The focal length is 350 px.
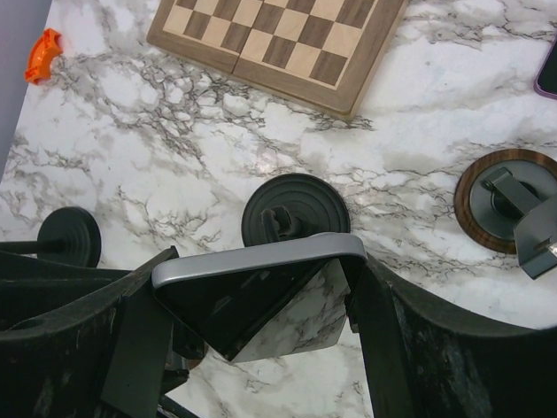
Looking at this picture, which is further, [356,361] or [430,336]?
[356,361]

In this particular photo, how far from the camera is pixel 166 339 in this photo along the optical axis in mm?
126

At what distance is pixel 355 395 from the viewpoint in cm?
34.6

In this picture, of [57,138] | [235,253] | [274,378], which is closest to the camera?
[235,253]

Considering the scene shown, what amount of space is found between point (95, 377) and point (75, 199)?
0.496 meters

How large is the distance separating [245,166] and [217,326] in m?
0.280

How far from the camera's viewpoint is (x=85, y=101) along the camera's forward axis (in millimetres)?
509

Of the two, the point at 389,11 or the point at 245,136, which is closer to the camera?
the point at 389,11

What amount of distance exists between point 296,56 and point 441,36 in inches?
5.70

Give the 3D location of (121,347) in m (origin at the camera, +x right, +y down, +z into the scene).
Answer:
(-0.041, 0.036, 0.090)

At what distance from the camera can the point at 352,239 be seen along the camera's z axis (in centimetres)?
12.1

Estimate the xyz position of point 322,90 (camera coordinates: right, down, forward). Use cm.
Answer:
(4.5, -12.0, 35.4)

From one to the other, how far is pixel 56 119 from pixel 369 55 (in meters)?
0.470

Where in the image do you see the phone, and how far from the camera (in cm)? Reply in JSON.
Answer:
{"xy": [252, 294], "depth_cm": 12.8}

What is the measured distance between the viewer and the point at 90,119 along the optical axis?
503 mm

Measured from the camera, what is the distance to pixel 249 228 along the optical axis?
36.4 cm

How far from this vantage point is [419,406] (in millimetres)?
76

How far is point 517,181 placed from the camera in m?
0.285
